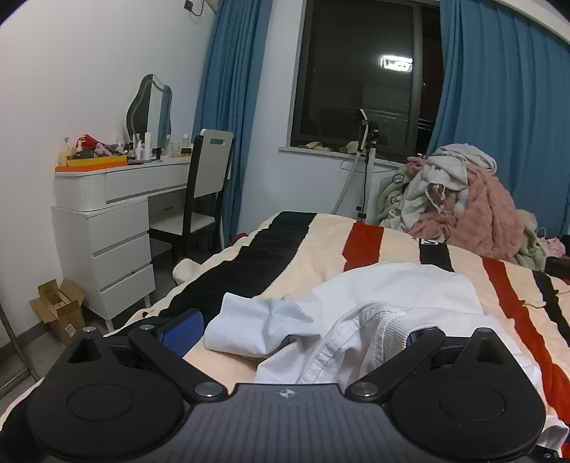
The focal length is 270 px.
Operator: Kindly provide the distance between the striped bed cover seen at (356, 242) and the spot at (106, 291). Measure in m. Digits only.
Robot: 1.06
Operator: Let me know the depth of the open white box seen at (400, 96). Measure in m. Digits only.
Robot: not in the image
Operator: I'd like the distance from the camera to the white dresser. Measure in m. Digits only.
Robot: 0.92
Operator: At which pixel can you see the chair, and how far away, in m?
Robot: (207, 185), 1.33 metres
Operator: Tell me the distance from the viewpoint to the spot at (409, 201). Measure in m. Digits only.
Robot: 1.28
